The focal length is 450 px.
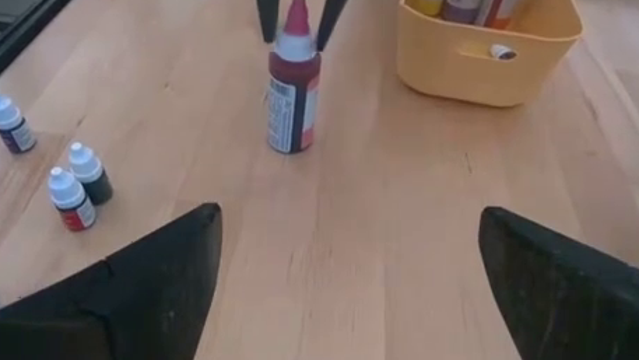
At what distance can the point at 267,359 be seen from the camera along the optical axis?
0.791ft

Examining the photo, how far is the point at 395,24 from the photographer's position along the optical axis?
18.56 inches

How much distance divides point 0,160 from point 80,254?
107 millimetres

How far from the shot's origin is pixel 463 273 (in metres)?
0.285

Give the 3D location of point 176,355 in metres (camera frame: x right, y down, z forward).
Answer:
(-0.026, 0.031, 0.082)

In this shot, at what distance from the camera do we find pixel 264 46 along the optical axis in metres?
0.427

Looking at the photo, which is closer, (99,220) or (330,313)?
(330,313)

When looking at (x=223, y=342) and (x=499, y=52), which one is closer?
(x=223, y=342)

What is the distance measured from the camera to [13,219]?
0.923 ft

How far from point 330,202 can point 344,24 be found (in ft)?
0.765

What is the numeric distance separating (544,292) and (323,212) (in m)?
0.226

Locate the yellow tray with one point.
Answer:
(488, 25)

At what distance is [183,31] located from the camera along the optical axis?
0.434 meters

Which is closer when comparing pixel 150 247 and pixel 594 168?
pixel 150 247

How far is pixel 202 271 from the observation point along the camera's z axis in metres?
0.092

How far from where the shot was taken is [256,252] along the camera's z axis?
28.2cm

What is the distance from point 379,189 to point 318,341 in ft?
0.384

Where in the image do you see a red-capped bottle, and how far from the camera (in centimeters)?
[292, 83], 29.5 centimeters

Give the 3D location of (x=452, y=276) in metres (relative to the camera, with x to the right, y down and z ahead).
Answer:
(0.081, 0.059, 0.283)
